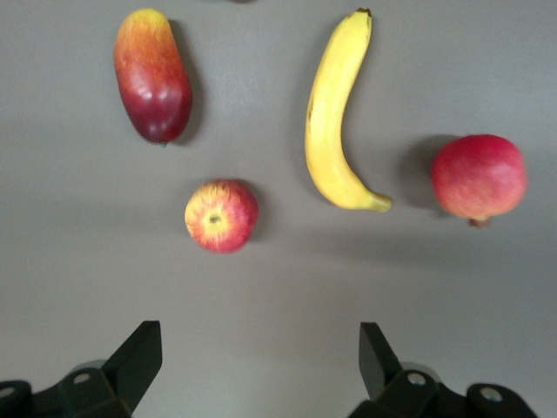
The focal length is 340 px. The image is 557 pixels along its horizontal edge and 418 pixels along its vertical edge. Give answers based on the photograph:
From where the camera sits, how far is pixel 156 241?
40.6 centimetres

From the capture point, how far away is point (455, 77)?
1.071 feet

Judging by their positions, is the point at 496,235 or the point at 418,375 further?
the point at 496,235

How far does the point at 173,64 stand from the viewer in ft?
1.014

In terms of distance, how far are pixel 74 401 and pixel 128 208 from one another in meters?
0.335

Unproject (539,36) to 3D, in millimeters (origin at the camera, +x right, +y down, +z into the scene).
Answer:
(238, -163, 310)

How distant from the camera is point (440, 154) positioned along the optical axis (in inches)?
12.29

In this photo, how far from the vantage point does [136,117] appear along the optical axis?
317mm

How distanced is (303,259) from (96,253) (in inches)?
10.16

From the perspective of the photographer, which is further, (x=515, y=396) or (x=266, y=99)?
(x=266, y=99)

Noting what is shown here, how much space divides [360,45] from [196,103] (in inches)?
6.89

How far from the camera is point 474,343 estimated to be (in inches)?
15.73

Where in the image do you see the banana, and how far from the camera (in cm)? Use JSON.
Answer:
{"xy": [335, 113], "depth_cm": 31.3}

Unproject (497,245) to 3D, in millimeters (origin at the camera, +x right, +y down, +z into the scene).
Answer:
(236, 35, 366)

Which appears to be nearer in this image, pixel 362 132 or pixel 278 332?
pixel 362 132

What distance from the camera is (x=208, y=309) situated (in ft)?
1.392

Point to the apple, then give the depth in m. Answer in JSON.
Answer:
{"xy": [221, 215], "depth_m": 0.323}

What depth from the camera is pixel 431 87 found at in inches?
13.04

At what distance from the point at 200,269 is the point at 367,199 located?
8.43 inches
